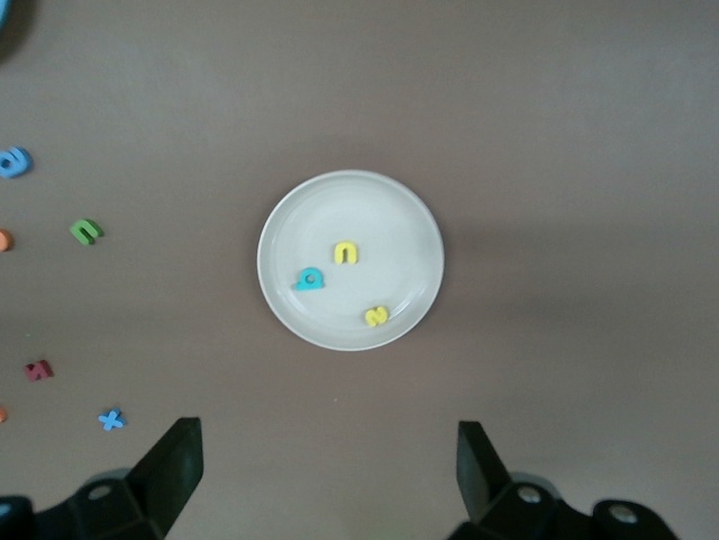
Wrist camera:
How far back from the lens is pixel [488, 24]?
~0.426 metres.
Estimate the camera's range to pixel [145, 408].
~0.540 metres.
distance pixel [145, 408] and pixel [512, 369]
~0.459 metres.
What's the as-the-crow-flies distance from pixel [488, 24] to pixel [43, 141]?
~0.471 metres.
